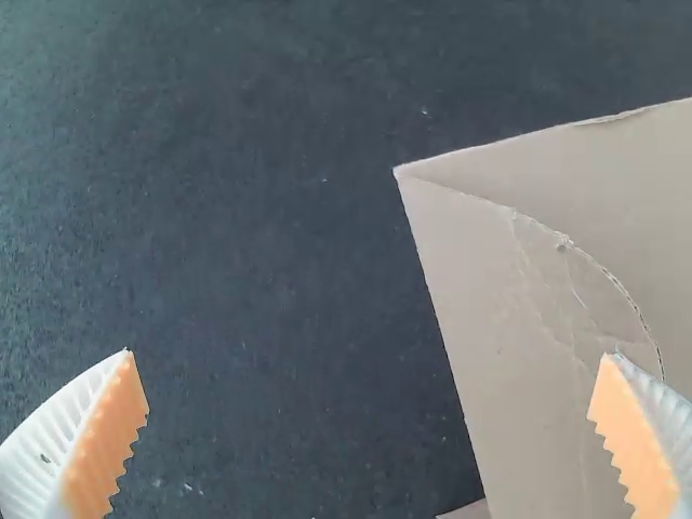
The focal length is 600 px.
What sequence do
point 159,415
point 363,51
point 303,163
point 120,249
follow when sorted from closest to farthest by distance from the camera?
1. point 159,415
2. point 120,249
3. point 303,163
4. point 363,51

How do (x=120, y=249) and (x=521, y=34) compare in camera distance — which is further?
(x=521, y=34)

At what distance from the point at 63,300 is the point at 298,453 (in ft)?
0.514

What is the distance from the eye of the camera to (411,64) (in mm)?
359

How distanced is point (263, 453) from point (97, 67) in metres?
0.278

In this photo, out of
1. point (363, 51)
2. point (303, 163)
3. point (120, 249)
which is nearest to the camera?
point (120, 249)

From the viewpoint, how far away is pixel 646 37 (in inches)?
15.31

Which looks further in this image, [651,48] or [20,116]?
[651,48]

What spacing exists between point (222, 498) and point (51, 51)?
13.22 inches

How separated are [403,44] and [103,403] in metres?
0.320

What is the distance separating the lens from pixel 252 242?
0.312 meters

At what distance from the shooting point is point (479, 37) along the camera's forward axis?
372 millimetres

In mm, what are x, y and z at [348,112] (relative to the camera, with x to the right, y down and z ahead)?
(-14, -93, 343)

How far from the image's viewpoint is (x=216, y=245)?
31.0cm

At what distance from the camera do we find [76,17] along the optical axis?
1.207 feet

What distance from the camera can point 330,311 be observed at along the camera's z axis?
30.1 centimetres

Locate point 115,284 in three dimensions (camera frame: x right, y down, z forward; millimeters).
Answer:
(-140, 8, 299)

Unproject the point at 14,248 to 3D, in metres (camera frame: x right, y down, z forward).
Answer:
(-0.219, -0.014, 0.302)

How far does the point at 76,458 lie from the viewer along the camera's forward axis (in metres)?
0.091

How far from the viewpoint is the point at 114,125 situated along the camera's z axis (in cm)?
33.3

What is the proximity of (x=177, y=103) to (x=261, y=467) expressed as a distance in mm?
221

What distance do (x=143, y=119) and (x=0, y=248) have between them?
0.408 ft

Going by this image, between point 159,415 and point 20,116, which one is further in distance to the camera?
point 20,116
